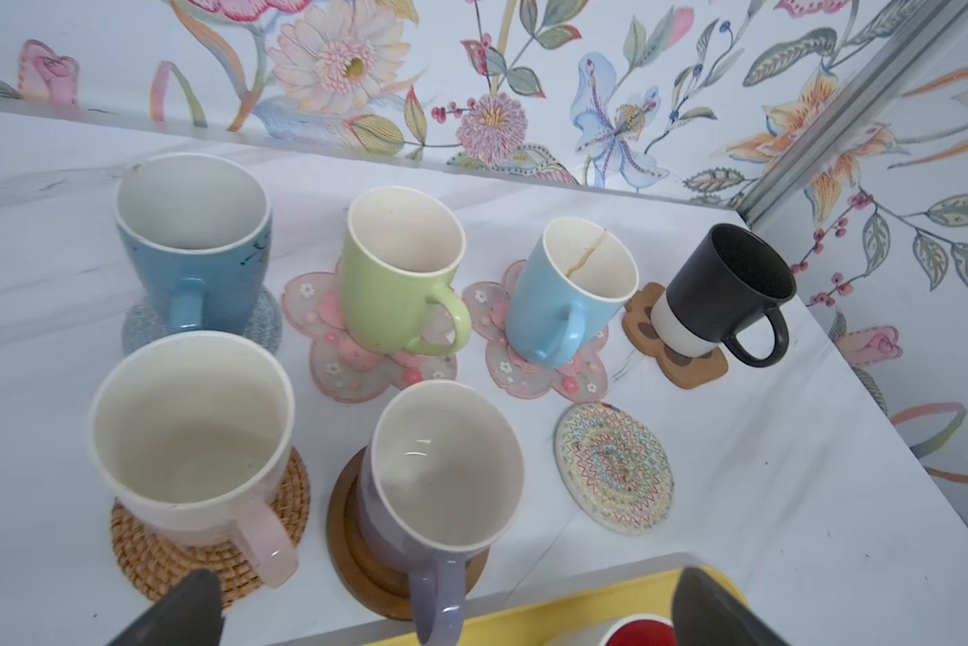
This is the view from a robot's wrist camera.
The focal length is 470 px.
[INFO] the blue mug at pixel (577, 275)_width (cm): 7.4
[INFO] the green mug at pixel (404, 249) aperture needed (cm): 8.2
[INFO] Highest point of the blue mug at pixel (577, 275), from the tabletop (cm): 10.7
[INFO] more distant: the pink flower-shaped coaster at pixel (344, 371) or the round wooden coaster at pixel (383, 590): pink flower-shaped coaster
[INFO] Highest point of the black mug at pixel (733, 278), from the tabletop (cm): 10.8
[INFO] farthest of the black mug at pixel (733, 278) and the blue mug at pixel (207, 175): black mug
